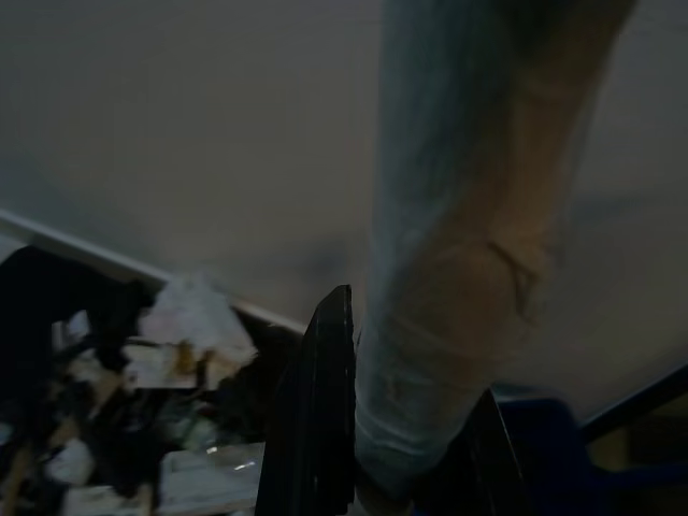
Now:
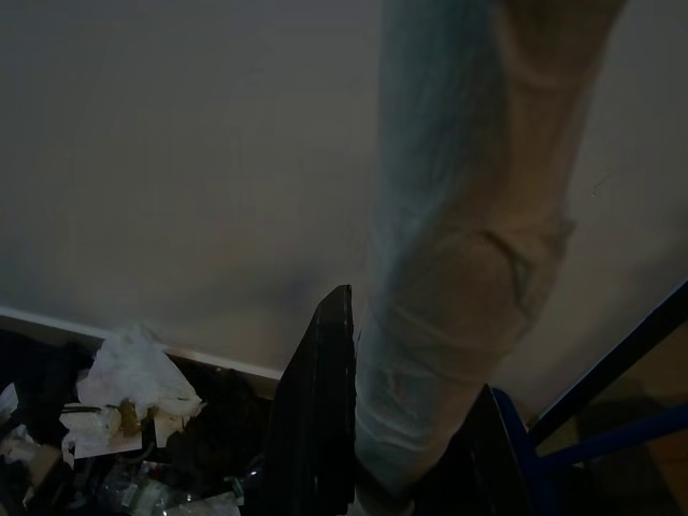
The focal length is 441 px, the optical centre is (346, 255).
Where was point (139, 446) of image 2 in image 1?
[192, 385]
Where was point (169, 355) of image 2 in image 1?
[228, 305]
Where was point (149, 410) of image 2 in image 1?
[207, 353]
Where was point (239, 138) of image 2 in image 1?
[336, 100]
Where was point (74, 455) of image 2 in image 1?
[135, 384]
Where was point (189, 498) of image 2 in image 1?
[236, 439]
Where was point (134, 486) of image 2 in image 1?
[187, 421]
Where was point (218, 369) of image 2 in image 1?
[271, 324]
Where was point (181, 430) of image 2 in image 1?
[232, 377]
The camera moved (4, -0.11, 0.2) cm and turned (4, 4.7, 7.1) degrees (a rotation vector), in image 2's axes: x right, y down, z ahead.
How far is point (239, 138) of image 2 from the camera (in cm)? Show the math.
Same point in image 1: (336, 100)
Lens distortion: small
Corrected for the turn = (336, 100) rotated by (-4, -4.7, -7.1) degrees = (283, 137)
Disparity in x = 283 - 239 = 44 px
Pixels from centre = 283 - 346 = -63 px
Depth = (focal length × move right - pixels from centre × move ahead) / disparity = (441 × 4 - (-63) × 0.2) / 44 = (1764 - (-12.6)) / 44 = 1776.6 / 44 = 40.4 cm
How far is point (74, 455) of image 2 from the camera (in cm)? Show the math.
Same point in image 1: (135, 384)
Lens distortion: small
Corrected for the turn = (135, 384) rotated by (-4, -4.7, -7.1) degrees = (104, 454)
Disparity in x = 104 - 74 = 30 px
Pixels from centre = 104 - 346 = -242 px
Depth = (focal length × move right - pixels from centre × move ahead) / disparity = (441 × 4 - (-242) × 0.2) / 30 = (1764 - (-48.4)) / 30 = 1812.4 / 30 = 60.4 cm
